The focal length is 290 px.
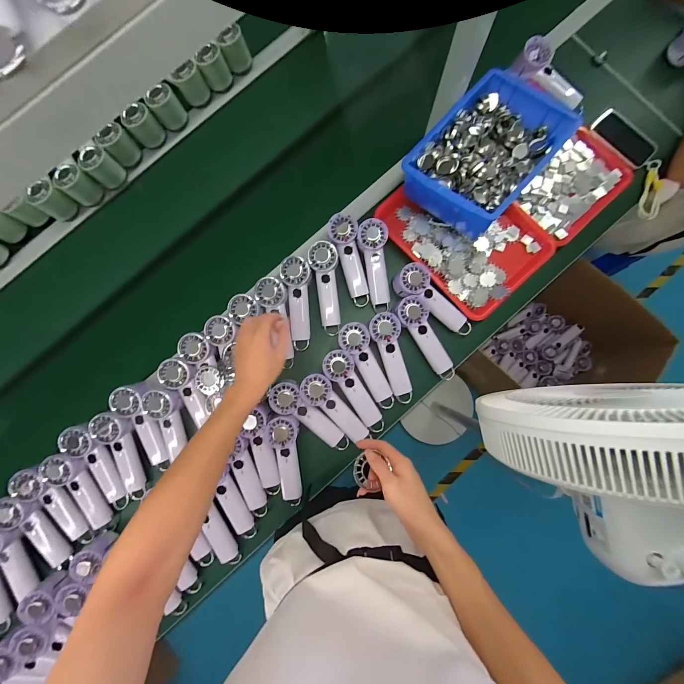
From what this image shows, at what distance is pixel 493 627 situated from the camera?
315 millimetres

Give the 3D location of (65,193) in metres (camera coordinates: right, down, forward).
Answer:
(-0.629, -0.338, 0.669)

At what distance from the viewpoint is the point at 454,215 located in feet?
1.89

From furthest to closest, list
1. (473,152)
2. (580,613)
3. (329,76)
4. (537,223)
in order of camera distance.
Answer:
(580,613) → (329,76) → (537,223) → (473,152)

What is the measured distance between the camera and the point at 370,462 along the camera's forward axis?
429 mm

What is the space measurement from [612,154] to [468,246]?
16.59 inches

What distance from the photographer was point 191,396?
2.046ft

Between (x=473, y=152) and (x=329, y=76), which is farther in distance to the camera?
(x=329, y=76)

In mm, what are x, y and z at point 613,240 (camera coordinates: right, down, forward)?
(890, -334, 967)

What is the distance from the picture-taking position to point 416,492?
0.39m

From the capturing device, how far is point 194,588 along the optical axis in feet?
1.97

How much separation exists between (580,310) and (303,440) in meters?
1.24

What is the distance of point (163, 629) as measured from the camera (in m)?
0.58

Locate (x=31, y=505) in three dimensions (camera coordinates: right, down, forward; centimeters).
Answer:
(-62.9, 33.1, 59.6)

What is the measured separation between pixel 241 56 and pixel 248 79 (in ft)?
0.14

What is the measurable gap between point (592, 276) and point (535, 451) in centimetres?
113.2

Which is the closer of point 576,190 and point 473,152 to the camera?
point 473,152

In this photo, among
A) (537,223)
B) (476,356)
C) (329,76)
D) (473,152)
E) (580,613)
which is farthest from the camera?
(580,613)

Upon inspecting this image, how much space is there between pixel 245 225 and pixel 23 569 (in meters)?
0.91

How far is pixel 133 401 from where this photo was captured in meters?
0.60

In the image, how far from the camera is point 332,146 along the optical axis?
74.0 cm

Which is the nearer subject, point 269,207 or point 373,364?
point 373,364

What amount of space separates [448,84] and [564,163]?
33.5cm
